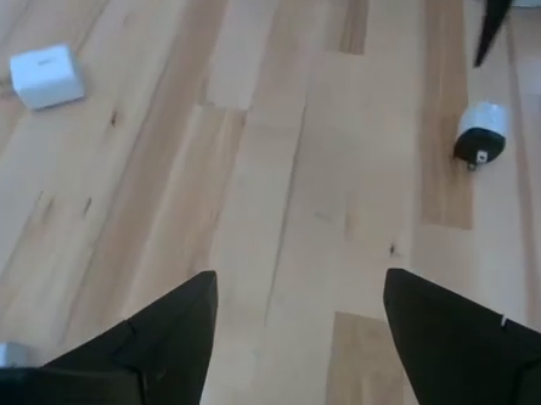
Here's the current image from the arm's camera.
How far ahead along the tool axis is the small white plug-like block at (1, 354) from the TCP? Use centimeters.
approximately 8.0 centimeters
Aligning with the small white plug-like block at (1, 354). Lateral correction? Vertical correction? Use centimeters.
left by 15.9 centimeters, down by 8.9 centimeters
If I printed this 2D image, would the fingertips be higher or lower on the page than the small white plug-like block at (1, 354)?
higher
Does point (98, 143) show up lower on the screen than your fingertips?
no
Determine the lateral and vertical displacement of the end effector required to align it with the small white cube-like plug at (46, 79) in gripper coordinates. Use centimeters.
left by 18.0 centimeters, up by 5.4 centimeters
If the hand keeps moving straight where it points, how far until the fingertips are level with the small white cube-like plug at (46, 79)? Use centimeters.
approximately 21.6 centimeters
